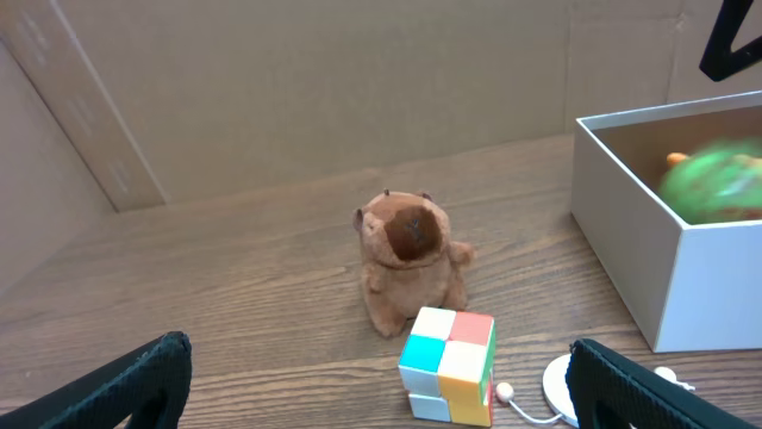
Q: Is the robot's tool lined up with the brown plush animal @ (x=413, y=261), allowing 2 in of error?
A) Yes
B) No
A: B
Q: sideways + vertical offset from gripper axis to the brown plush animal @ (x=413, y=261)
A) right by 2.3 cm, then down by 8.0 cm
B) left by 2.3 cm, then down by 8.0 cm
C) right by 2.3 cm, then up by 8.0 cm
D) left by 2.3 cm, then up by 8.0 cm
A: A
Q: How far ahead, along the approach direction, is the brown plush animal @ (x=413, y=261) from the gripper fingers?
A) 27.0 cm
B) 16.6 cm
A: B
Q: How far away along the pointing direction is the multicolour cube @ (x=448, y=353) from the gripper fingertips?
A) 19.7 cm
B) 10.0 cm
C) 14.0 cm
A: B
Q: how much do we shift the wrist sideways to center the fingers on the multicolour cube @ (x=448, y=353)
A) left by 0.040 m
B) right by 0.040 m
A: B
